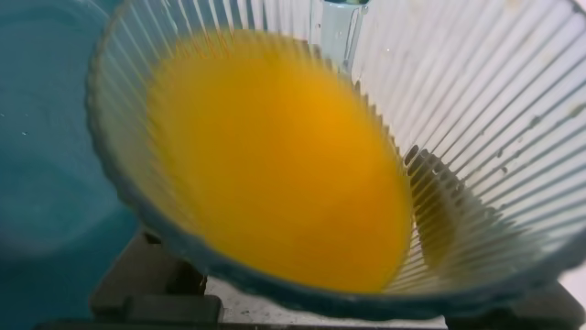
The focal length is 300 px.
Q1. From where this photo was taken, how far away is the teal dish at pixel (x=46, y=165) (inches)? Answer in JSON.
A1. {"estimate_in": 6.9}

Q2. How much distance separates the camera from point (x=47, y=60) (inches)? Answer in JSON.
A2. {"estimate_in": 7.3}

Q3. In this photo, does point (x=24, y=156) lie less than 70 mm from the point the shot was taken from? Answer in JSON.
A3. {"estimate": false}

